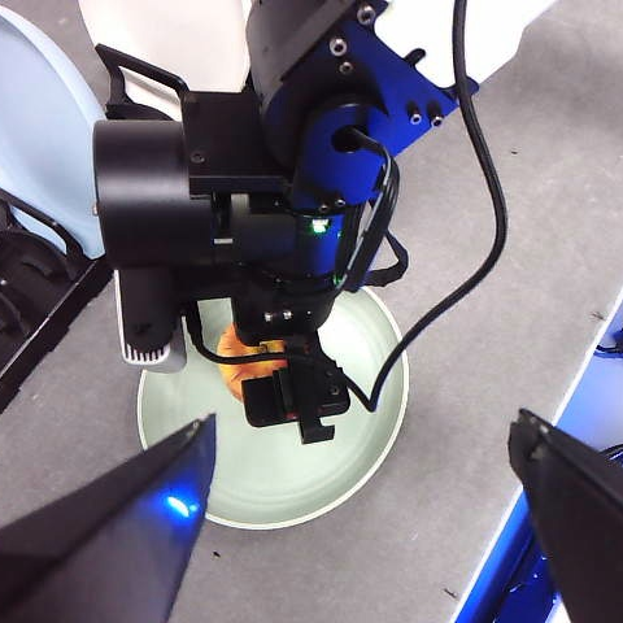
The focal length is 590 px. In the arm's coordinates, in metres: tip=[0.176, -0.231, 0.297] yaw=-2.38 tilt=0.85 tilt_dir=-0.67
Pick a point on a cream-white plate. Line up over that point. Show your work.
Cream-white plate: at (273, 480)
Going straight down, the gripper lands at: (438, 554)
Error right in the image ≈ -0.112 m
Error up in the image ≈ 0.049 m
Image right, in the arm's axes = (cos(yaw), sin(yaw)) = (cos(-2.38), sin(-2.38)) = (-0.724, -0.690)
Image up, in the arm's axes = (-sin(yaw), cos(yaw)) = (0.690, -0.724)
Move = error right × image right + error up × image up = -0.112 × (-0.724, -0.690) + 0.049 × (0.690, -0.724) = (0.115, 0.042) m
New position = tip + move = (0.176, -0.231) + (0.115, 0.042) = (0.291, -0.189) m
Length of the move = √(0.115² + 0.042²) = 0.122 m
Lined up already (within 0.02 m)? 0.122 ≥ 0.02, so no
